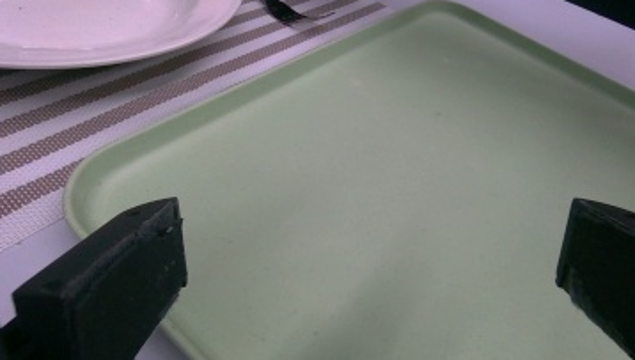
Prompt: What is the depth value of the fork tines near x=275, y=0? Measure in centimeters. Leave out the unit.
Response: 33.3

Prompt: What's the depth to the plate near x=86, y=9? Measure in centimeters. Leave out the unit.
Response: 26.6

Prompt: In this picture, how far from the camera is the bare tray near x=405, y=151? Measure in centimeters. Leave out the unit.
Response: 23.3

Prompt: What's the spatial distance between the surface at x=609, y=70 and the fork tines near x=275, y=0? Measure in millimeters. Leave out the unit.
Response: 333

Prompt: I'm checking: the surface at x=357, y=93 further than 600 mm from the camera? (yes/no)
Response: no

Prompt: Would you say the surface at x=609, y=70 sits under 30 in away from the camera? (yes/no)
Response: yes

